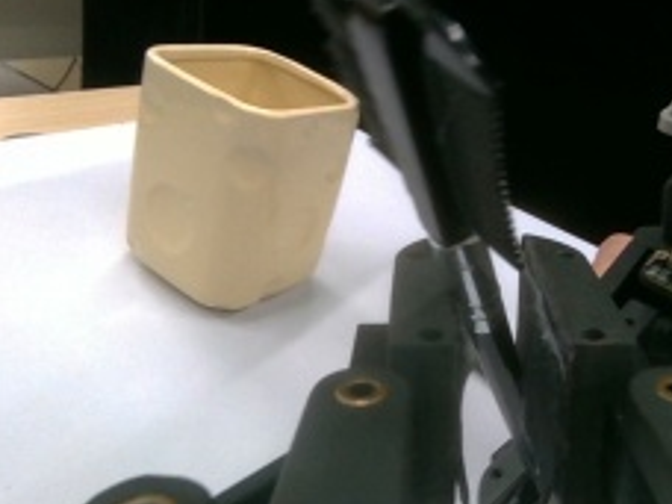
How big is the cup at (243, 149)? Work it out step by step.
Real span ≈ 13.7 cm
Edge pixels: (225, 309), (255, 48)
Apparent span = sqrt((255 - 225)^2 + (309 - 48)^2) = 263 px
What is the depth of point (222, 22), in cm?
132.7
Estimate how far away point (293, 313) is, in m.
0.334
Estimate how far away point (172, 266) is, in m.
0.306
